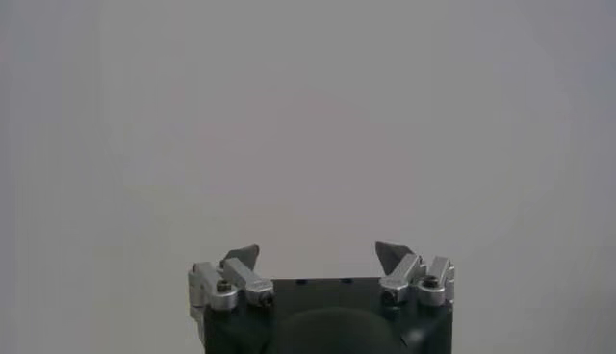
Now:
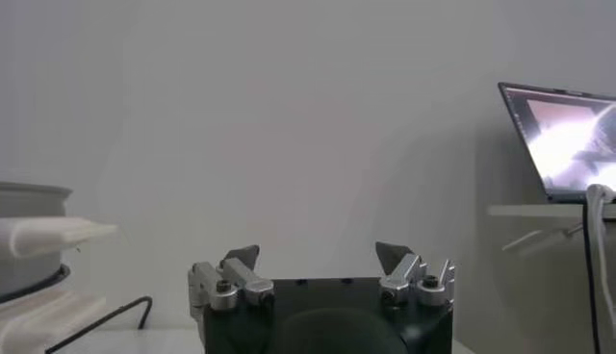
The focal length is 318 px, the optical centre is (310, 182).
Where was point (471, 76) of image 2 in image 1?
out of view
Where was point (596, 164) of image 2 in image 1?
out of view
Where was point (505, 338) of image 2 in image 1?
out of view
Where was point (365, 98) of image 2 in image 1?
[519, 244]
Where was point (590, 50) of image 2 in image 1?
out of view
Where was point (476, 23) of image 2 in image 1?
out of view
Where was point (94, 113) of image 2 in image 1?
[174, 247]
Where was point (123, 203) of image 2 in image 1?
out of view
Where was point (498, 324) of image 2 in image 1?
out of view
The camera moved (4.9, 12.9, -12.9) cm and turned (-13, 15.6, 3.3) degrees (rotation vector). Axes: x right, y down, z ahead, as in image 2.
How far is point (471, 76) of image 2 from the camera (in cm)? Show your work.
Match in image 1: out of view, so can't triangulate
Depth ~ 66.5 cm
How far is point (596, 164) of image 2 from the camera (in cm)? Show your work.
Match in image 1: out of view, so can't triangulate
Depth ~ 56.3 cm
